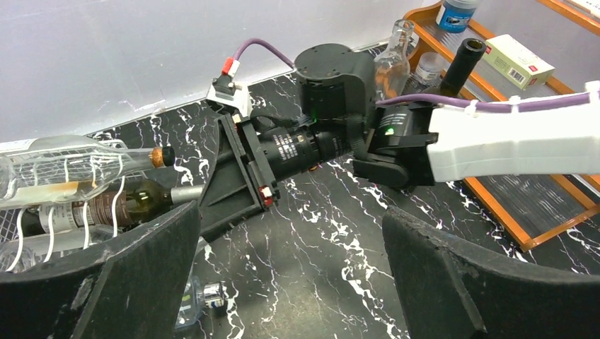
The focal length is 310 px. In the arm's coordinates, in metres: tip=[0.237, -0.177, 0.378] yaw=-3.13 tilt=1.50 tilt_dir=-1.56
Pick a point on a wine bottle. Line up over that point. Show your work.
Wine bottle: pixel (471, 49)
Going straight down, the gripper lands at: (279, 330)
Error right in the image ≈ 0.220 m
Error up in the image ≈ 0.261 m
Image right, in the arm's axes = (cos(yaw), sin(yaw)) = (cos(-3.13), sin(-3.13)) = (-1.000, -0.012)
Image up, in the arm's axes = (-sin(yaw), cos(yaw)) = (0.012, -1.000)
Move = error right * image right + error up * image up = 0.220 * (-1.000, -0.012) + 0.261 * (0.012, -1.000) = (-0.217, -0.264) m
Goal = tip + move = (0.237, -0.177) + (-0.217, -0.264) = (0.020, -0.441) m
Length of the move = sqrt((-0.217)^2 + (-0.264)^2) = 0.342 m
Already lined up (within 0.02 m)? 0.342 >= 0.02, so no
